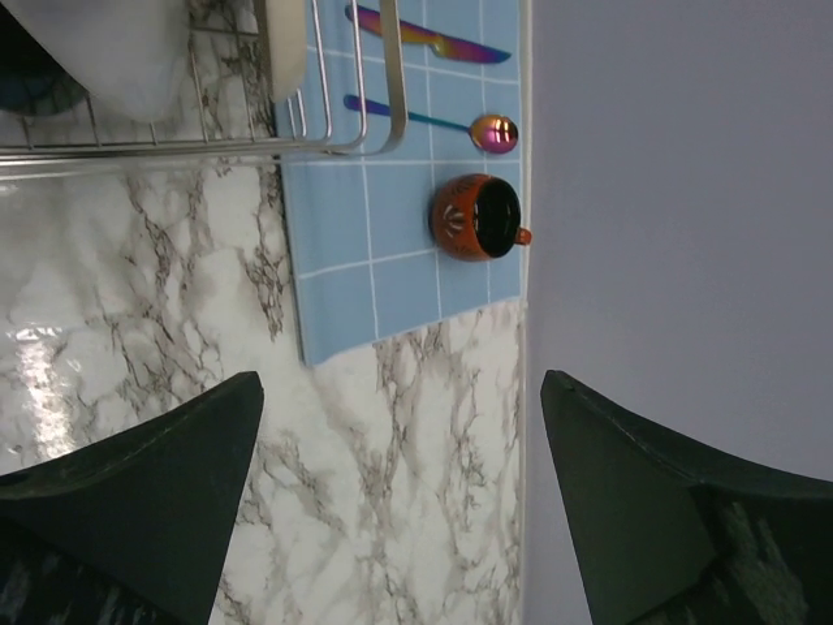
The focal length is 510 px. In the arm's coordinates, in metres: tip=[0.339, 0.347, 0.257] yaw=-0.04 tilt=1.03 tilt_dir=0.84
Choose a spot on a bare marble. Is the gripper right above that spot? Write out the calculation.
Bare marble: at (146, 283)
Spot straight below the gripper: (128, 310)
Error right in the image ≈ 0.011 m
Error up in the image ≈ 0.015 m
Image right, in the arm's axes = (cos(yaw), sin(yaw)) = (cos(-0.04), sin(-0.04)) = (0.999, -0.040)
Image up, in the arm's axes = (-sin(yaw), cos(yaw)) = (0.040, 0.999)
Move = error right × image right + error up × image up = 0.011 × (0.999, -0.040) + 0.015 × (0.040, 0.999) = (0.012, 0.015) m
Target = tip + move = (0.339, 0.347) + (0.012, 0.015) = (0.351, 0.362) m
Distance to move = √(0.012² + 0.015²) = 0.019 m
Lined up (within 0.02 m)? 0.019 < 0.02, so yes
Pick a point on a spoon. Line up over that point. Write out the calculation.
Spoon: at (492, 133)
Spot straight below the gripper: (128, 310)
Error right in the image ≈ 0.337 m
Error up in the image ≈ 0.144 m
Image right, in the arm's axes = (cos(yaw), sin(yaw)) = (cos(-0.04), sin(-0.04)) = (0.999, -0.040)
Image up, in the arm's axes = (-sin(yaw), cos(yaw)) = (0.040, 0.999)
Move = error right × image right + error up × image up = 0.337 × (0.999, -0.040) + 0.144 × (0.040, 0.999) = (0.342, 0.130) m
Target = tip + move = (0.339, 0.347) + (0.342, 0.130) = (0.681, 0.477) m
Distance to move = √(0.342² + 0.130²) = 0.366 m
Already lined up (within 0.02 m)? 0.366 ≥ 0.02, so no
